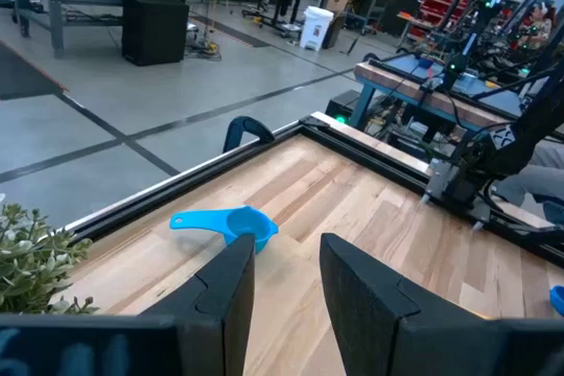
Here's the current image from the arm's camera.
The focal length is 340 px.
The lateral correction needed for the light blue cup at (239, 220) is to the left.
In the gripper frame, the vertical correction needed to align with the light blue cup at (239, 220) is 14.1 cm down.
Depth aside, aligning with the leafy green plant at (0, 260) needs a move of 12.1 cm left and 2.1 cm down.
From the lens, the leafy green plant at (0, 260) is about 14.2 cm away.
